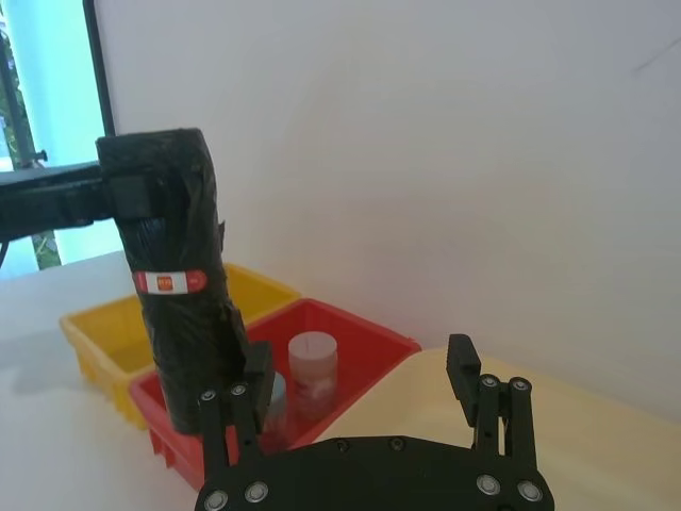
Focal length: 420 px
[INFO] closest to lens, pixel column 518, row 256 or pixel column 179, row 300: Pixel column 179, row 300.
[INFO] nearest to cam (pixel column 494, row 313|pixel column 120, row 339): Pixel column 494, row 313.
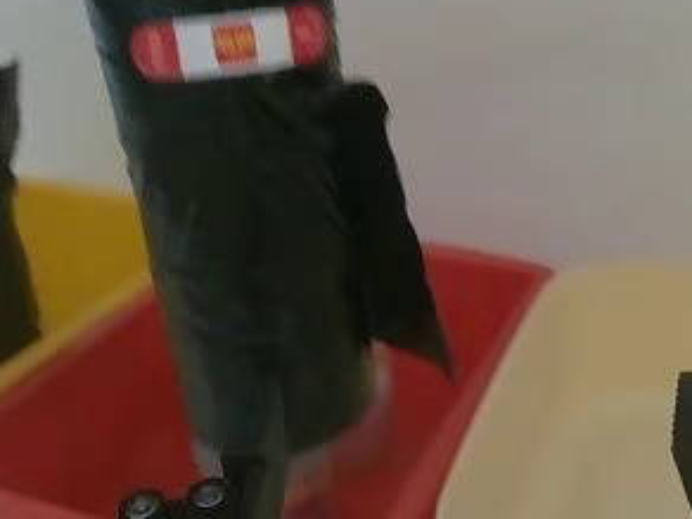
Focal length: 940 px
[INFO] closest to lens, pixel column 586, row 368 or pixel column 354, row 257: Pixel column 354, row 257.
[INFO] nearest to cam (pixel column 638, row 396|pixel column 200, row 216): Pixel column 200, row 216.
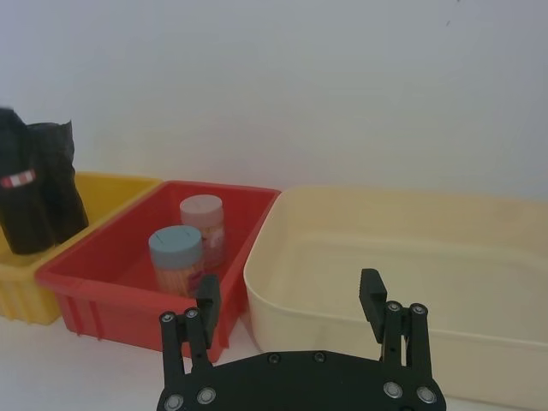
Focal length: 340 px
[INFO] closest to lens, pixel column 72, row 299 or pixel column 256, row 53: Pixel column 72, row 299.
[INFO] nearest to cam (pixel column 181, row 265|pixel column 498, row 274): Pixel column 181, row 265.
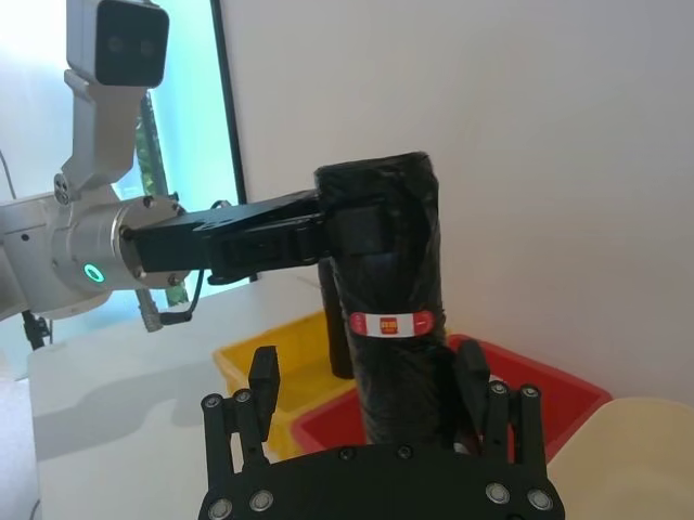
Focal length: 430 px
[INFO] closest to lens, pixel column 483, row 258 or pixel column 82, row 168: Pixel column 82, row 168.
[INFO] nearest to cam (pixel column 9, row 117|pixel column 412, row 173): Pixel column 412, row 173.
